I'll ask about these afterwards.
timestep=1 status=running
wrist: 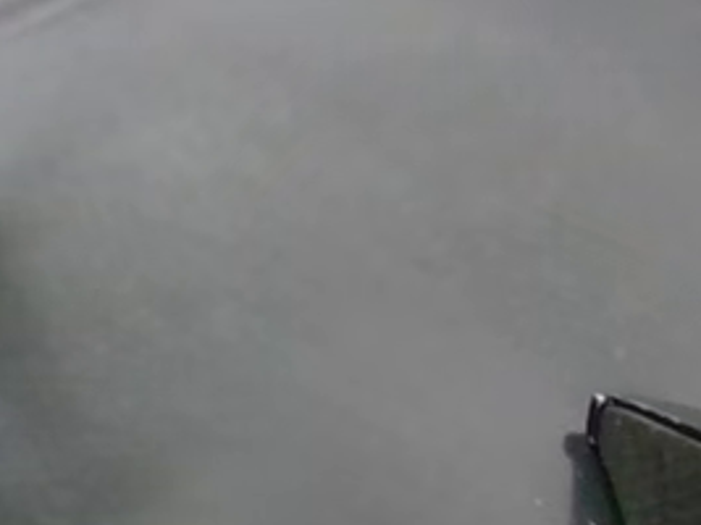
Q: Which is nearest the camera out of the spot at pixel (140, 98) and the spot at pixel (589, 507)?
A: The spot at pixel (589, 507).
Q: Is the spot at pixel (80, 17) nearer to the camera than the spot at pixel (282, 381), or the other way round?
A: The spot at pixel (282, 381).
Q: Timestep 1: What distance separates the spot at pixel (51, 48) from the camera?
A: Around 13.2 cm.
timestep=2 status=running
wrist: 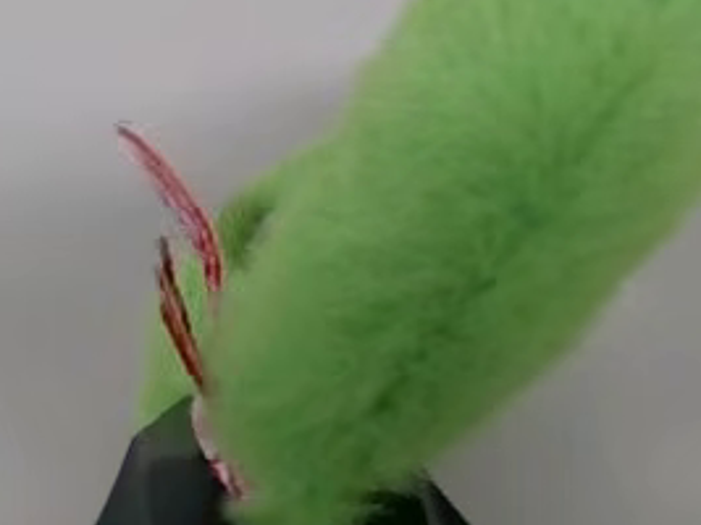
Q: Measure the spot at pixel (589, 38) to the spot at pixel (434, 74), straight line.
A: Around 0.9 cm.
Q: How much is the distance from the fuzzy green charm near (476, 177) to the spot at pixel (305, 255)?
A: Around 1.1 cm.
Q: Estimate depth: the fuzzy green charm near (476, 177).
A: Around 6.4 cm.
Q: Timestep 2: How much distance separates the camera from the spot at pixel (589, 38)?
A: Around 6.5 cm.
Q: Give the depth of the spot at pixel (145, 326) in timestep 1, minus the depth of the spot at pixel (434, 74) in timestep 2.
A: 4.7 cm.
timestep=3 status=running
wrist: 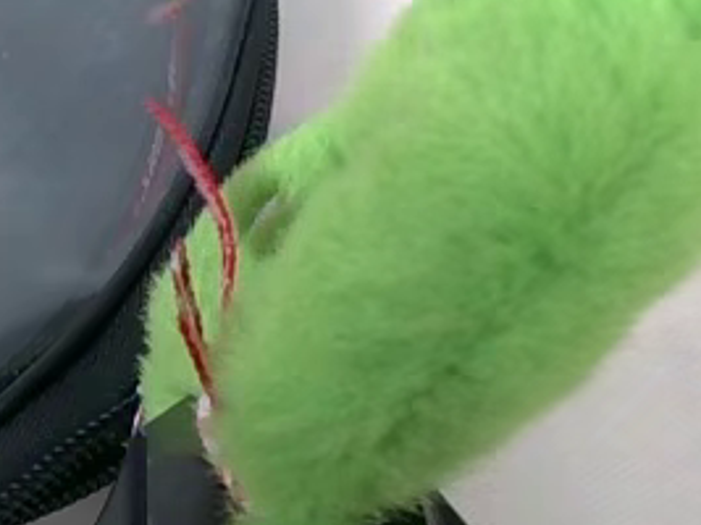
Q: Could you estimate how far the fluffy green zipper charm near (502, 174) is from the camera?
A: Around 6.1 cm.
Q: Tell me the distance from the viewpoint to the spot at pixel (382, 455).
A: Around 6.4 cm.
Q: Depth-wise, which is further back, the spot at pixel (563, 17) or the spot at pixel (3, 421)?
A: The spot at pixel (3, 421).
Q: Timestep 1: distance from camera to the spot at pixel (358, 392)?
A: Around 11.3 cm.
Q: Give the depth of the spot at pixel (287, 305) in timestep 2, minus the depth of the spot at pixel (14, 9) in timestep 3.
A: -9.9 cm.
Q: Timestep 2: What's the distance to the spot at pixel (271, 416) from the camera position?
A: Around 6.6 cm.
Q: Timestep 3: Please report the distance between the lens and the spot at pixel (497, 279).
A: Around 6.1 cm.
